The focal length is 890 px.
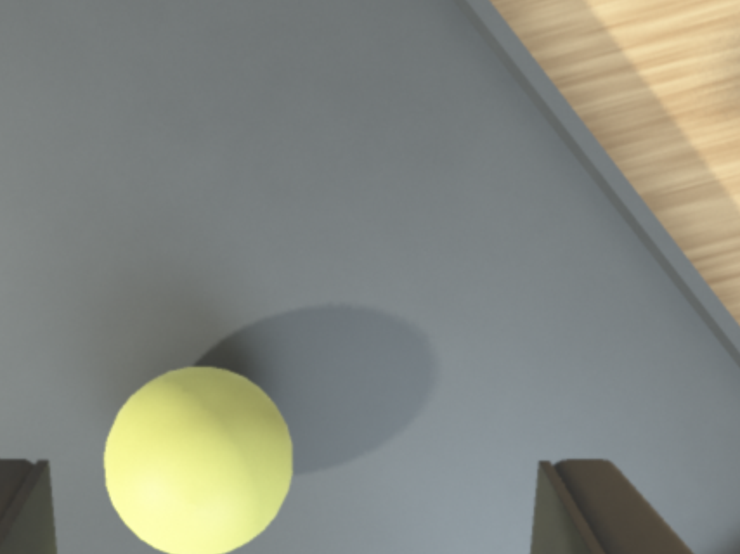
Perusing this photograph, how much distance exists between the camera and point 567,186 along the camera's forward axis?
214mm

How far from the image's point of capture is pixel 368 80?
20.2 cm

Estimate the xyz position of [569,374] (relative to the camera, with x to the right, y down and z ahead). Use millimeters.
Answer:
(50, 25, 227)

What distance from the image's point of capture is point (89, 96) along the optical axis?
19.7 cm

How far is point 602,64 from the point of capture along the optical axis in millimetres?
210

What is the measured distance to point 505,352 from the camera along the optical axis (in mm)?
223

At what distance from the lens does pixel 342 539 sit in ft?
0.77

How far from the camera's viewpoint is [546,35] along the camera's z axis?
20.7 centimetres

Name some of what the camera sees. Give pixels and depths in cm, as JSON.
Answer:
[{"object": "ball", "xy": [198, 461], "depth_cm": 18.0}, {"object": "tray", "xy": [257, 215], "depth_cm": 20.8}]

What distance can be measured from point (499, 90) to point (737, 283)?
0.258 feet

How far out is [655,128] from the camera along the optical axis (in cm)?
21.5

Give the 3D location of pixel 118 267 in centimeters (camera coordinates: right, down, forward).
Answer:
(-6.0, -0.2, 20.8)
